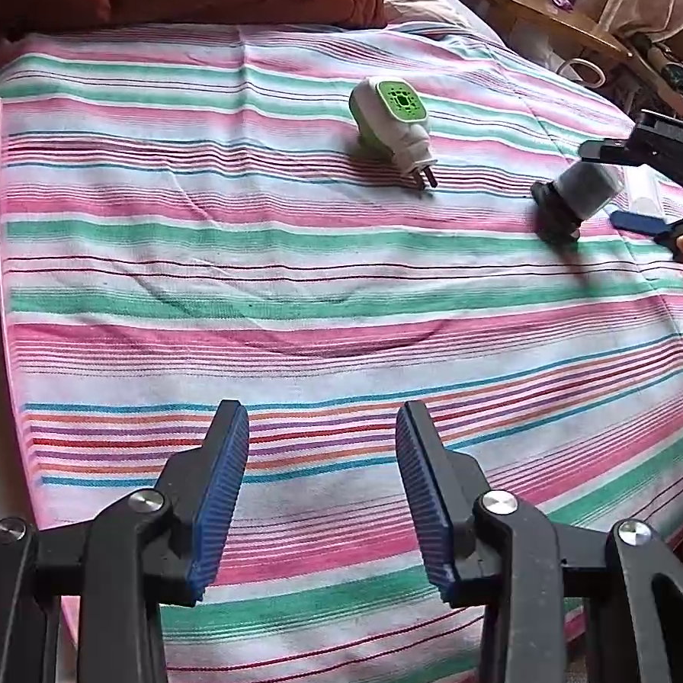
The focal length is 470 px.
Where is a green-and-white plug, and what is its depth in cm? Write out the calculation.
Pixel: (389, 110)
Edges: (365, 145), (425, 124)
Span in the image = √((425 − 365)² + (145 − 124)²) = 64 px
True span ≈ 4.5 cm
Distance from the camera = focal length × true span ÷ span in the image = 470 × 4.5 ÷ 64 = 33.0 cm
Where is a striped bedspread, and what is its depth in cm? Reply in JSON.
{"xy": [202, 238], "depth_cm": 23.9}
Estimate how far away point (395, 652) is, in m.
0.137
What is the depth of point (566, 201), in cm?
32.2
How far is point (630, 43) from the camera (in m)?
1.279
